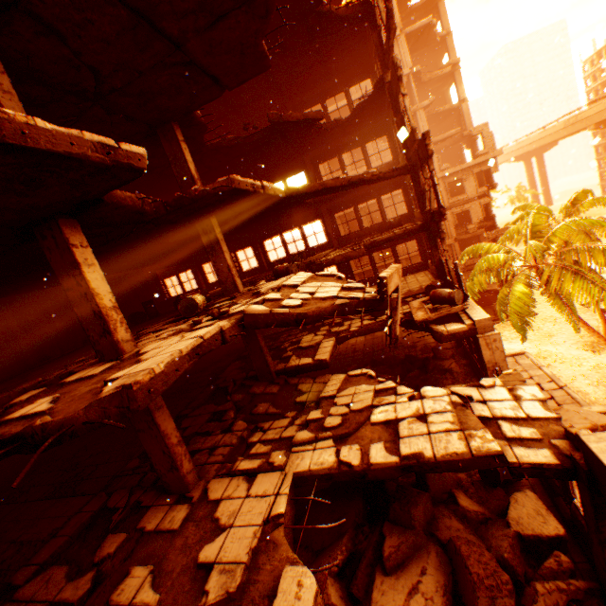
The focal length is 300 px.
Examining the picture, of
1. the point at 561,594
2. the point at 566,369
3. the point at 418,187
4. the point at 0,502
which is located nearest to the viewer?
the point at 561,594

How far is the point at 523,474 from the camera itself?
4.66m

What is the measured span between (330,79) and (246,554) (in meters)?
20.0

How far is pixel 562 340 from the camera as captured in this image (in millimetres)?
23953

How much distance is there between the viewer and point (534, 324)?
27688mm

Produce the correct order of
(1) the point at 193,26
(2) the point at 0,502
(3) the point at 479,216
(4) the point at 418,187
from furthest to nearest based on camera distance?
(3) the point at 479,216
(4) the point at 418,187
(2) the point at 0,502
(1) the point at 193,26

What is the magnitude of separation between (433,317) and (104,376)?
8.88 metres

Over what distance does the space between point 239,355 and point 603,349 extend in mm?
24520

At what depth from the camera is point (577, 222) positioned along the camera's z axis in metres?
13.9

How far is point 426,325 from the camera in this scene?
10.2 m

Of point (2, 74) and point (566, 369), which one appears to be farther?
point (566, 369)

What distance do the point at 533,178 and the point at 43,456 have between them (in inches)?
3901

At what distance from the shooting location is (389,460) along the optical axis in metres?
5.21

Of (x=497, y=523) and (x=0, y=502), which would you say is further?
(x=0, y=502)

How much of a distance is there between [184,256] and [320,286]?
1360 cm

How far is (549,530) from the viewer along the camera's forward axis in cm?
556

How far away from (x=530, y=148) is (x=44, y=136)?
88.5m

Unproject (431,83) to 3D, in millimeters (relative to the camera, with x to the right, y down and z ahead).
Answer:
(13107, -22393, 30953)

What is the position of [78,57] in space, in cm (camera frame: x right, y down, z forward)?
(-433, -473, 583)

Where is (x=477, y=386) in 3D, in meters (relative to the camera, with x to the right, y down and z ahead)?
(3.96, 1.90, 6.86)

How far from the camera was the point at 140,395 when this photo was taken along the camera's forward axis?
3.49 m

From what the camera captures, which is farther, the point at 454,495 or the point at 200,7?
the point at 454,495

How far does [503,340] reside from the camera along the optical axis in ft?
88.7
